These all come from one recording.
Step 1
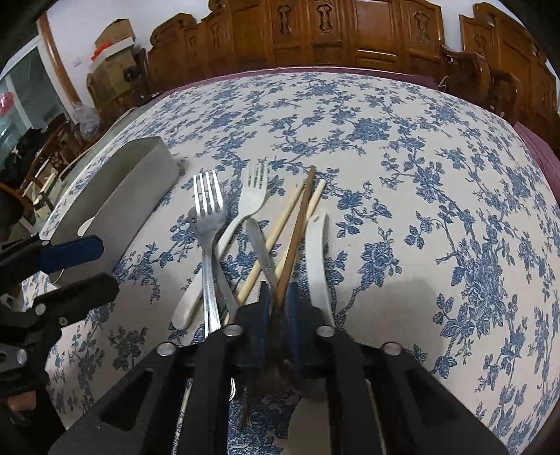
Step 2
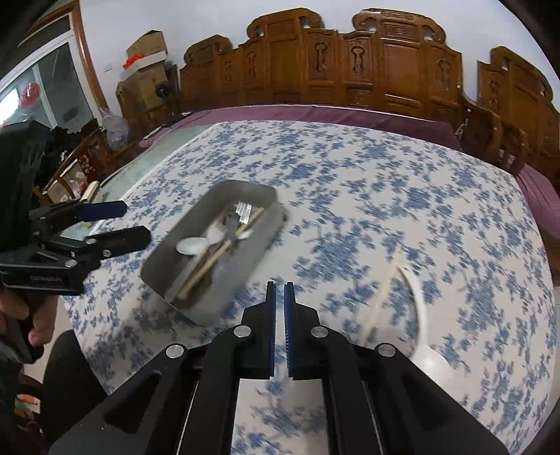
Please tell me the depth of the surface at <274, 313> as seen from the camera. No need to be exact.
9cm.
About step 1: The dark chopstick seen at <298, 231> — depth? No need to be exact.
16cm.
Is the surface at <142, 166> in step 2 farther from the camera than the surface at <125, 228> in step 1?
Yes.
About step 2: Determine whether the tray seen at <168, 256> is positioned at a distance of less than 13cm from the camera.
No.
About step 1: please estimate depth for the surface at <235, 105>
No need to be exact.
34cm.
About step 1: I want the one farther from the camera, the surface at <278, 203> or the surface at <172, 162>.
The surface at <172, 162>.
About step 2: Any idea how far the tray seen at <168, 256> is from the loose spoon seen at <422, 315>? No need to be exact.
35cm.
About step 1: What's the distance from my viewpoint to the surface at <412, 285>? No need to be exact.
12cm.
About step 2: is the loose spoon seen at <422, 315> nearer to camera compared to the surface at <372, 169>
Yes.
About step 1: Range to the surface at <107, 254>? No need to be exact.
17cm.
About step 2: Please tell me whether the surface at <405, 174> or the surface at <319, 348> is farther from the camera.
The surface at <405, 174>.
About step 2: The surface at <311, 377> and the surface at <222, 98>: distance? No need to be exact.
176cm.
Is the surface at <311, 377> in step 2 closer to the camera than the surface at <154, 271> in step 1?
Yes.
